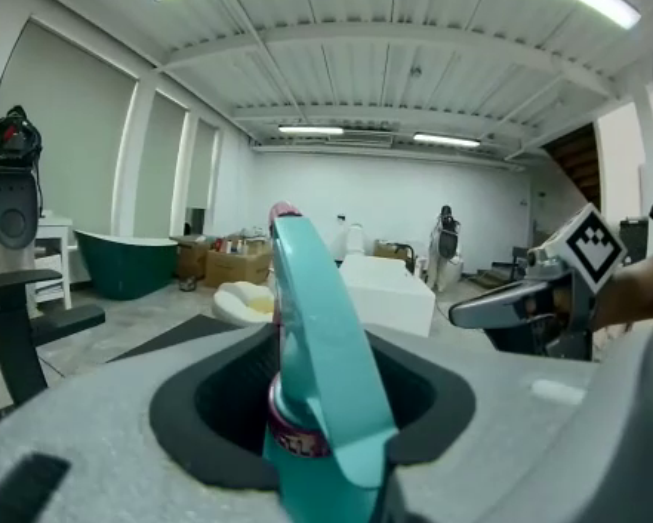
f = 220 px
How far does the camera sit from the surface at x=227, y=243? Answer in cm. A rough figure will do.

272

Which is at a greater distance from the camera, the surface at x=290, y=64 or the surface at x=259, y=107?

surface at x=259, y=107

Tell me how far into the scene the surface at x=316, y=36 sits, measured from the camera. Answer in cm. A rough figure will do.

144

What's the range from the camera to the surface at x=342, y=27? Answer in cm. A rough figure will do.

139

